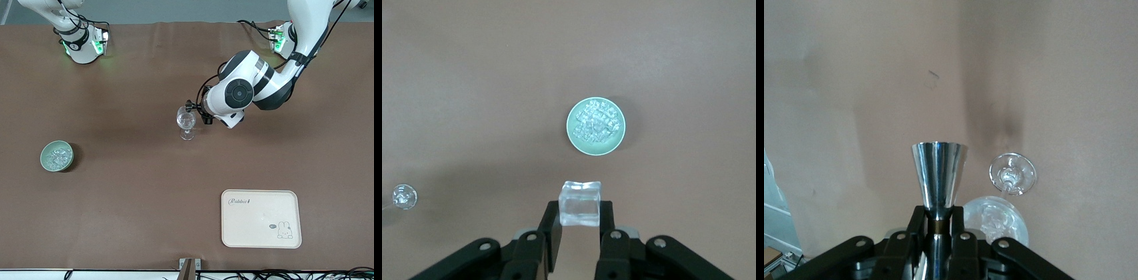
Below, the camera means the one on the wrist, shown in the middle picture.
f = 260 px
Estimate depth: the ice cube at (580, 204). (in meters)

0.150

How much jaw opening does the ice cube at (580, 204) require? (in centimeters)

2.4

